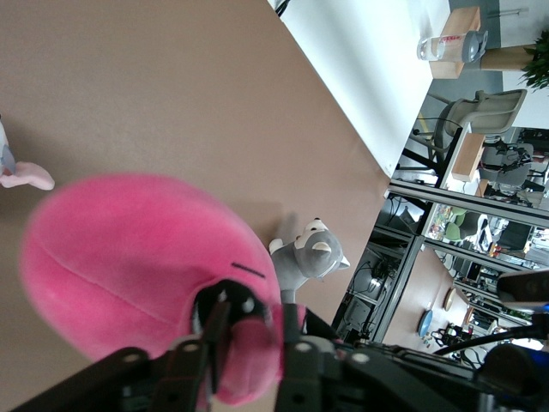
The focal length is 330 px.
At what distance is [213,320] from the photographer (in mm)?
142

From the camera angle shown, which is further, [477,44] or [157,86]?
[477,44]

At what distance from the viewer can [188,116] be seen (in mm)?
542

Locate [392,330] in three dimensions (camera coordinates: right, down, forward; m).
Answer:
(0.511, 0.537, 1.467)

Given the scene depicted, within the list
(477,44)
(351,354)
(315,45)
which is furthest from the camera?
(477,44)

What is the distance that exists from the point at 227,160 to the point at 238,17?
9.65 inches

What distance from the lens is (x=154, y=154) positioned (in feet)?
1.691

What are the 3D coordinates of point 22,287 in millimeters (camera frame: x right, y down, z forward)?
(-328, 101, 425)

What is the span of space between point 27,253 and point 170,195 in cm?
7.5

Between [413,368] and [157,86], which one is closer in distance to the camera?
[413,368]

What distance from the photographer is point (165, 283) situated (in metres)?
0.174

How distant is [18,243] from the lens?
1.347 ft

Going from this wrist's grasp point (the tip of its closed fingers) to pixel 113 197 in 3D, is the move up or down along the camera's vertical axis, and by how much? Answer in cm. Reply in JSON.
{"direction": "up", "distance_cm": 6.9}

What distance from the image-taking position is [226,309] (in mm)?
154

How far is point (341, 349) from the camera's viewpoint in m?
0.142

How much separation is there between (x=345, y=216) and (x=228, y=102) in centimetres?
54.0

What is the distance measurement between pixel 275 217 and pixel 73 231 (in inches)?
23.59

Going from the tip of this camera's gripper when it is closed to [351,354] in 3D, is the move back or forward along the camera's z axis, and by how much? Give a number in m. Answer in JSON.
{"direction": "back", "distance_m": 0.052}

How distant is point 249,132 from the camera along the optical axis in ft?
2.107

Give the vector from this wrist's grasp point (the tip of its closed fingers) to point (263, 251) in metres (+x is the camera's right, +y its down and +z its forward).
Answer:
(0.002, -0.037, 0.032)

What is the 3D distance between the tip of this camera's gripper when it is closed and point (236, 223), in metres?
0.064

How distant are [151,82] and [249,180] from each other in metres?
0.262

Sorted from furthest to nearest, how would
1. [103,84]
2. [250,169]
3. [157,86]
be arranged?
[250,169] > [157,86] > [103,84]

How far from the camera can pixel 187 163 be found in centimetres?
56.1

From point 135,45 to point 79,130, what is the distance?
0.139 m

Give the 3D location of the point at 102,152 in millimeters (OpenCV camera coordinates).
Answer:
(-243, -80, 459)

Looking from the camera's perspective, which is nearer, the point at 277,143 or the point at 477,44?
the point at 277,143
